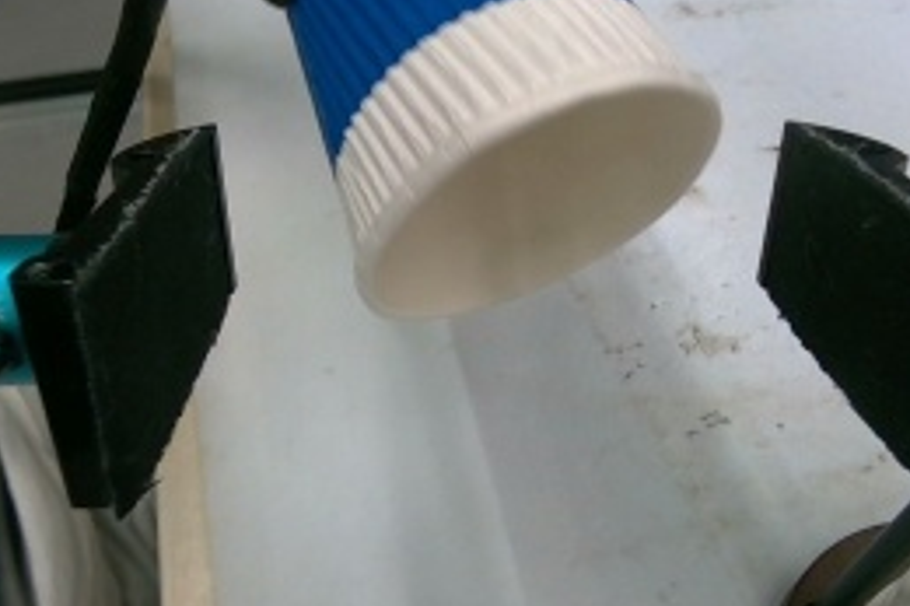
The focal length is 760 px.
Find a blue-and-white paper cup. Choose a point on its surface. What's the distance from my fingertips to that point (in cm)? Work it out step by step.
Where the fingertips would meet: pixel (498, 257), depth ≈ 11.2 cm
Blue-and-white paper cup: pixel (523, 117), depth ≈ 11.3 cm
Ahead = object depth − fingertip depth = 11.3 − 11.2 = 0.1 cm
Right of the fingertips ≈ 0.4 cm
Down from the fingertips ≈ -2.1 cm
Straight-line distance = √(ahead² + right² + down²) = √(0.1² + 0.4² + (-2.1)²) = 2.1 cm
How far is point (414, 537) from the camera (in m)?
0.223
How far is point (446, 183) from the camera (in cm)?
12.0
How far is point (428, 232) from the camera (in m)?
0.130
